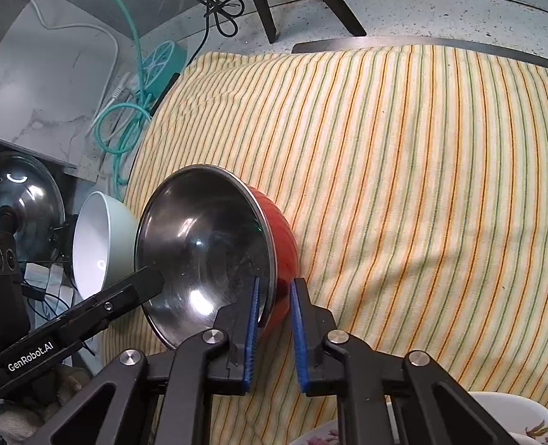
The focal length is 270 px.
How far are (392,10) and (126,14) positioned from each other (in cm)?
32.6

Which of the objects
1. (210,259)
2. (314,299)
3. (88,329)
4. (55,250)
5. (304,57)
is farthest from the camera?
(55,250)

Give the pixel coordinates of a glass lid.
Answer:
(9, 207)

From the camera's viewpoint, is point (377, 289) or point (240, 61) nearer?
point (377, 289)

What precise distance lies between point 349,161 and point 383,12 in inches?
7.81

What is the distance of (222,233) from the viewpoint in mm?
174

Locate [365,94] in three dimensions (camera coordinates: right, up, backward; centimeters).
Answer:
(6.4, 8.8, -16.3)

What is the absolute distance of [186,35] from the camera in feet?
1.24

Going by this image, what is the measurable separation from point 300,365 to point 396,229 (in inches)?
3.83

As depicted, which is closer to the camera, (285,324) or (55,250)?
(285,324)

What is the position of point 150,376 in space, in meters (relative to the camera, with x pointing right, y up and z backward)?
(-0.036, -0.045, -0.063)

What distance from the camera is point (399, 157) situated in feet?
0.48

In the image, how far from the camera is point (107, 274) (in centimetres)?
18.6

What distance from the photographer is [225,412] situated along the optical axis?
0.571ft

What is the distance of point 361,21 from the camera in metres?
0.21

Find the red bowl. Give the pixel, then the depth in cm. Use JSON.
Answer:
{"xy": [205, 247], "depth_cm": 17.7}

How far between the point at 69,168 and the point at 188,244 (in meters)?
0.47

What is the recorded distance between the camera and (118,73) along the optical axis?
0.42 m

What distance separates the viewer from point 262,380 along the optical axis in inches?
6.43
